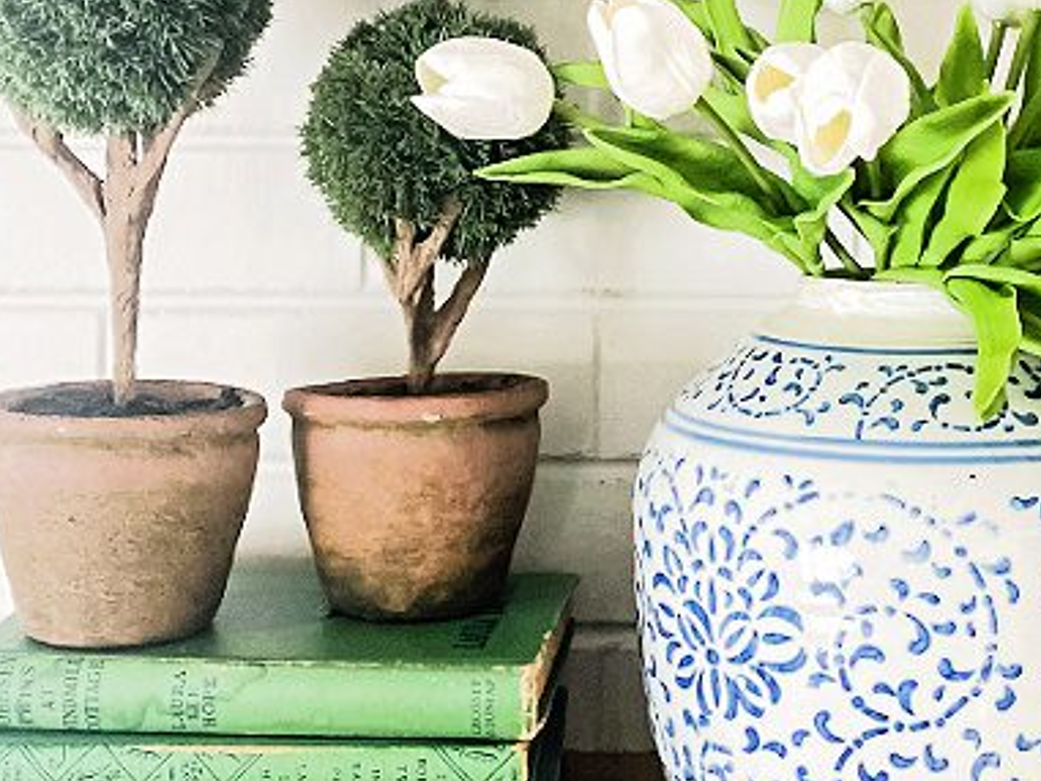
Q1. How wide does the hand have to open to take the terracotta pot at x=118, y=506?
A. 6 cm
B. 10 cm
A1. B

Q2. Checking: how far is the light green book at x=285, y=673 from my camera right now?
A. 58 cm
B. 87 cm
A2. B

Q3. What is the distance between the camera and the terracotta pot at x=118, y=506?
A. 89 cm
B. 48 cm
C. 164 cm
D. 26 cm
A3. A

